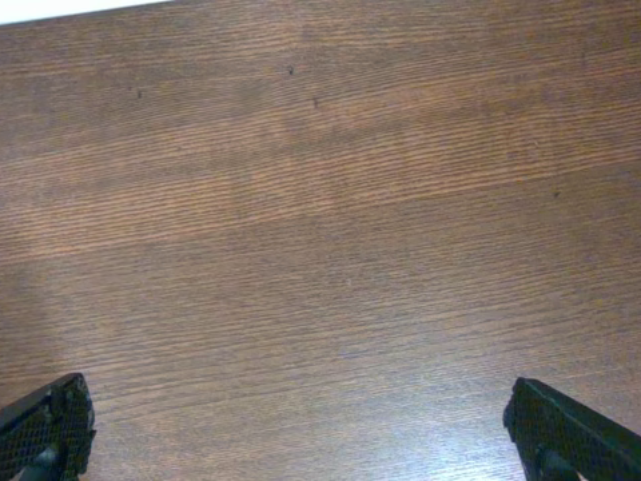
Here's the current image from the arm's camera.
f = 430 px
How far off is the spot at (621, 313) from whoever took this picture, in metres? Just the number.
0.278
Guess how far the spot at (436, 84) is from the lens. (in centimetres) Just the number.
27.8
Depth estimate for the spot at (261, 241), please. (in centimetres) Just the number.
26.6
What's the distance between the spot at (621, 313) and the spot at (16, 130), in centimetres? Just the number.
39.6
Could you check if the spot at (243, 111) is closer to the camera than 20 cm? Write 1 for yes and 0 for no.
0
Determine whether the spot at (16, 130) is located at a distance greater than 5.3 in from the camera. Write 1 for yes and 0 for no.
1
